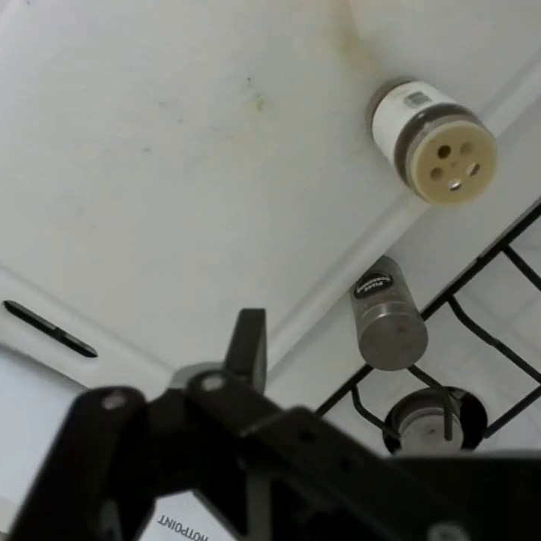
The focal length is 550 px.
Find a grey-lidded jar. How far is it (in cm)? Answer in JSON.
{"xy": [386, 308], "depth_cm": 35.2}
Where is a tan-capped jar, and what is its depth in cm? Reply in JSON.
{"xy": [436, 142], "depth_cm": 23.8}
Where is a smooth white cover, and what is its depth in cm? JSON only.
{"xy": [122, 210], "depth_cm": 35.7}
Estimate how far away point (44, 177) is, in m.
0.346
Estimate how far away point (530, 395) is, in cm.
46.2
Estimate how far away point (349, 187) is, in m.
0.357
